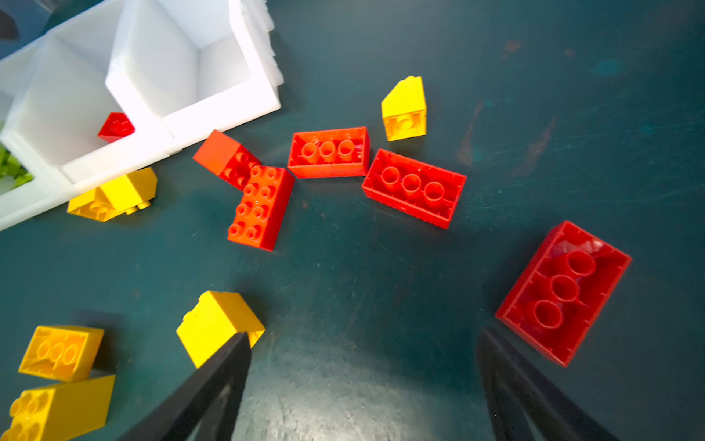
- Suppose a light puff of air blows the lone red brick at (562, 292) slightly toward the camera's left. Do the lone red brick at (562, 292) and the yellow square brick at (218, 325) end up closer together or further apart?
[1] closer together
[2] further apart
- [1] closer together
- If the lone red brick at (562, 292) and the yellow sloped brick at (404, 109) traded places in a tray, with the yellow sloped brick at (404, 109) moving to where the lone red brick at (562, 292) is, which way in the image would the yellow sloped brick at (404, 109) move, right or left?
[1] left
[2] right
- [2] right
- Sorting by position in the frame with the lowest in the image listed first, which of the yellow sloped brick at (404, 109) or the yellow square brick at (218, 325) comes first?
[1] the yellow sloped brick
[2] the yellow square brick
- [2] the yellow square brick
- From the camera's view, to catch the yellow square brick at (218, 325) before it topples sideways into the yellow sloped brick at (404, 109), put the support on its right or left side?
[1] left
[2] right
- [2] right
